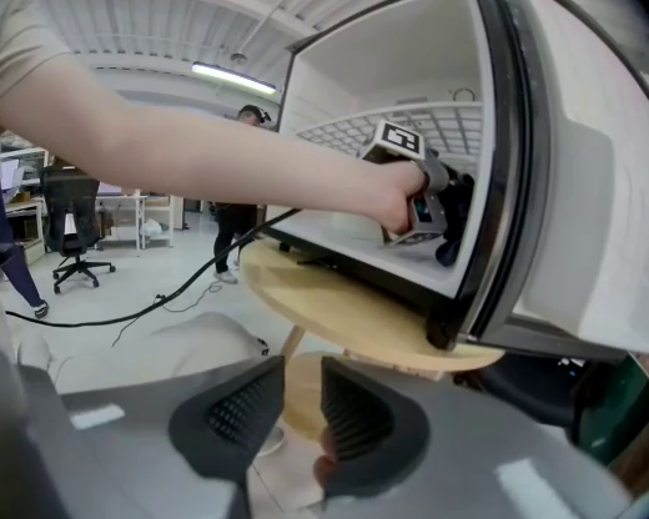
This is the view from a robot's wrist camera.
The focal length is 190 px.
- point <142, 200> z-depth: 180.4 cm
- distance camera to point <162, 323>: 94.1 cm
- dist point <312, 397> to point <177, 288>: 156.2 cm
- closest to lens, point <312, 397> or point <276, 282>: point <276, 282>
